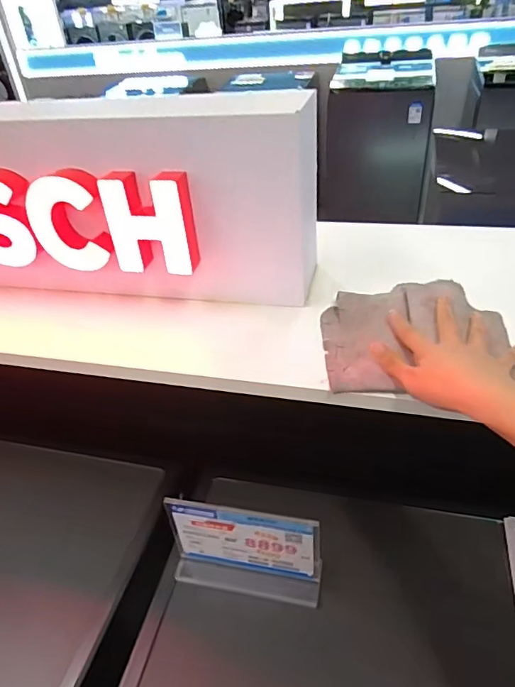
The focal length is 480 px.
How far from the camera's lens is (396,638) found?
0.455m

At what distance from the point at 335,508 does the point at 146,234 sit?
37.2cm

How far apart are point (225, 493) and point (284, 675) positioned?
206 mm

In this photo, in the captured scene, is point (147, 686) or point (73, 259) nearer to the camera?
point (147, 686)

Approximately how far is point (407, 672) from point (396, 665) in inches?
0.40

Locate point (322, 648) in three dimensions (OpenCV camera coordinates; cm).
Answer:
(6.2, 29.3, 46.2)

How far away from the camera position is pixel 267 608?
49.4 cm

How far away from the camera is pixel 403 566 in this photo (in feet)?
1.642

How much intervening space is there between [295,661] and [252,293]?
374 millimetres

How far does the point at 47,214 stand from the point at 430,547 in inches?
21.30

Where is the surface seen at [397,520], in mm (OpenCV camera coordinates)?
(155, 196, 531)

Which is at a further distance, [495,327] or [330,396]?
[495,327]

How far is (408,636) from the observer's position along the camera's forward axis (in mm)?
455

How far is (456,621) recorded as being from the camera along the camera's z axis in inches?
18.11

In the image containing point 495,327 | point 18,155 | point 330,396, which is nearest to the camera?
point 330,396

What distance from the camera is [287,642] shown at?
1.544 feet

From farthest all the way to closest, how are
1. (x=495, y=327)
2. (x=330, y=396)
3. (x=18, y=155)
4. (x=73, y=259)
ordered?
(x=18, y=155), (x=73, y=259), (x=495, y=327), (x=330, y=396)

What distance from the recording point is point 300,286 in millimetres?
531

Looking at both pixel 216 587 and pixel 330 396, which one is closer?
pixel 330 396

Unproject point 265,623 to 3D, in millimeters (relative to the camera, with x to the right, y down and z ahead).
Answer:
(8, 282, 484)

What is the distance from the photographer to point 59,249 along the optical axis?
1.731 feet

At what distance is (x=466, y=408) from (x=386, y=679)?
269 mm

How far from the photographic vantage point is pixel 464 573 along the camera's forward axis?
49.5cm
